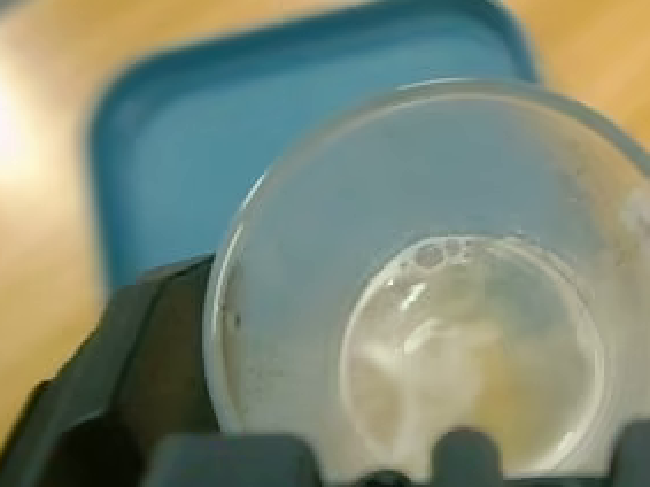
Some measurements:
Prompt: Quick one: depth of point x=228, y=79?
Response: Looks like 28.2 cm.

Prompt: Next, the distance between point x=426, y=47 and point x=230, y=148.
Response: Approximately 8.5 cm.

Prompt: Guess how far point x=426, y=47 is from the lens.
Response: Depth: 27.0 cm.

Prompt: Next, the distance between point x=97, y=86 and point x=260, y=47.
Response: Somewhere around 6.7 cm.

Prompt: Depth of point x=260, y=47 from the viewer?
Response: 27.9 cm from the camera.

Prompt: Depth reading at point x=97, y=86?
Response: Roughly 29.4 cm from the viewpoint.

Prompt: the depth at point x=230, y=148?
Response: Looks like 27.3 cm.

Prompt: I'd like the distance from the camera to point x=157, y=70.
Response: 28.1 cm or so.

